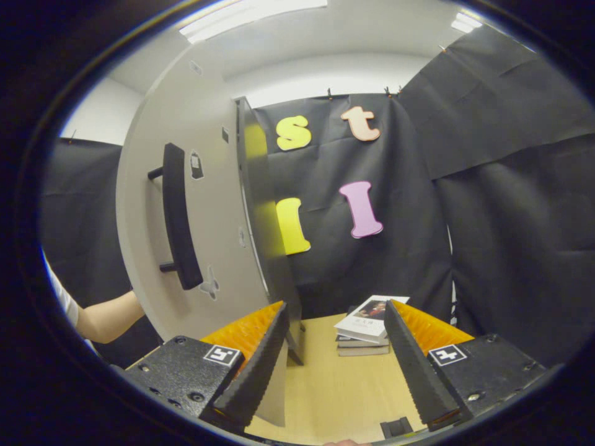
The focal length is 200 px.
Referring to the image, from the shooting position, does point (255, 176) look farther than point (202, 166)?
Yes

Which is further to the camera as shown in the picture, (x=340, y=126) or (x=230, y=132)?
(x=340, y=126)

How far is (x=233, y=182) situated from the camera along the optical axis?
1.477ft

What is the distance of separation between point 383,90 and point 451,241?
3.567 ft

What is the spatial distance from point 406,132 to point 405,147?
0.10m

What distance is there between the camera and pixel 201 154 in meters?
0.30

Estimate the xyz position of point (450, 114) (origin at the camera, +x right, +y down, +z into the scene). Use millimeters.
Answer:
(621, -548, 534)

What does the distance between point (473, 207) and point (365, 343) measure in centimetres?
74.2

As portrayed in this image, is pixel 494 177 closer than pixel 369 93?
Yes

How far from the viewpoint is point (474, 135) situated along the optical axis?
459 mm

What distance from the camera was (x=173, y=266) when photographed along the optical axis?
151 mm

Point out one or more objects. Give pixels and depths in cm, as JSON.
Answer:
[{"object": "top book", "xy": [369, 317], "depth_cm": 58.0}]

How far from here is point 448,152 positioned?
626mm

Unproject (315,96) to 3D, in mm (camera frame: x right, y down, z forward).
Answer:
(64, -896, 999)

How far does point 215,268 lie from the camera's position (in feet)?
0.95

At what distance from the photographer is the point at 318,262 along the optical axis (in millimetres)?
920

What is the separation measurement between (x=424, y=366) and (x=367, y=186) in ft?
2.99

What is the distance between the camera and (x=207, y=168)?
0.33 metres
